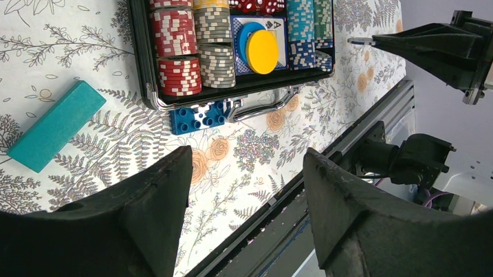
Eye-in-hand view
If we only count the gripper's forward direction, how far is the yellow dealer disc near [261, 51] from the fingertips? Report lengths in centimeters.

Around 19.0 centimetres.

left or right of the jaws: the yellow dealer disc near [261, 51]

Right.

